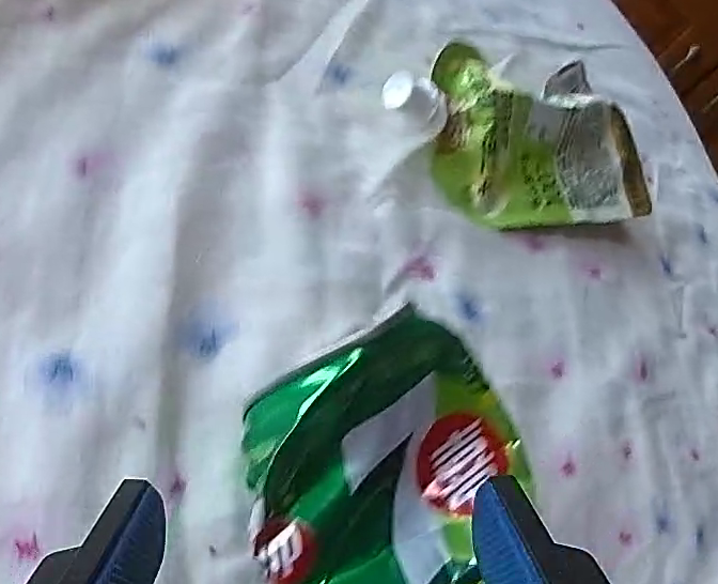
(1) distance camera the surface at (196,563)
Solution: 142 mm
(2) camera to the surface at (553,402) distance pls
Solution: 234 mm
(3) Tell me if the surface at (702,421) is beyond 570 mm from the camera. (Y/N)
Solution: N
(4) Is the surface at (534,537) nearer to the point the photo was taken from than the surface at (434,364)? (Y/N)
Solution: Y
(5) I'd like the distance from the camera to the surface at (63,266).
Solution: 163 mm
